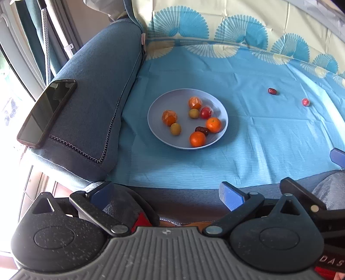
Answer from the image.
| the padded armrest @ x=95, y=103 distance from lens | 31.3 cm |
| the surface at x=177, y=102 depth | 43.0 cm |
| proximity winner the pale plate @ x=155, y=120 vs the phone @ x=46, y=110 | the phone |
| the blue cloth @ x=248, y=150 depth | 34.8 cm |
